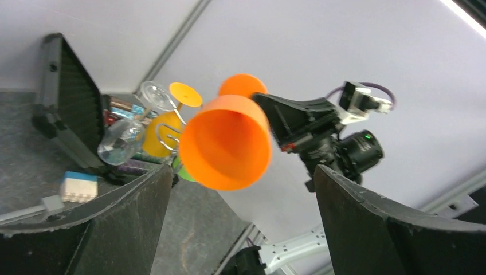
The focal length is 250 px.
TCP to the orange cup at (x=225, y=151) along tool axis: 6.7 cm
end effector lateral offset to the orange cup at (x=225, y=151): 1.9 cm to the left
